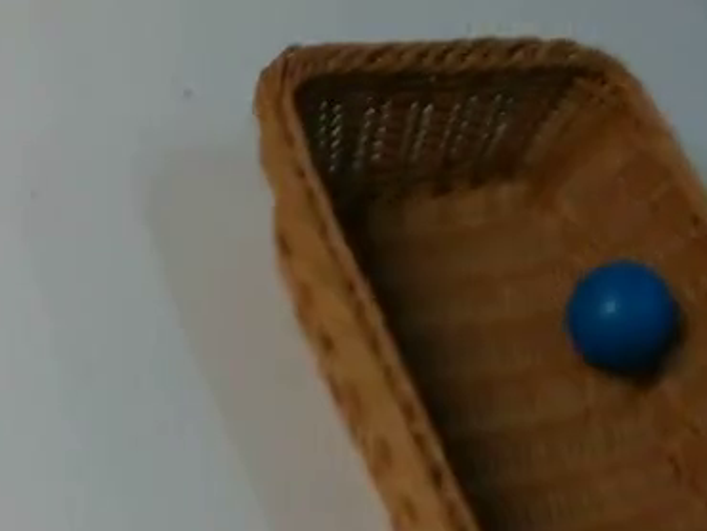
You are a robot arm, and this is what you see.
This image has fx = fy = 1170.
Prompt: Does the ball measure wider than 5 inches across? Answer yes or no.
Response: no

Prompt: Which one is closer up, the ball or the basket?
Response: The basket, I think.

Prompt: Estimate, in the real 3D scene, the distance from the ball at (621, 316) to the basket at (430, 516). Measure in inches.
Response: Roughly 5.8 inches in a straight line.

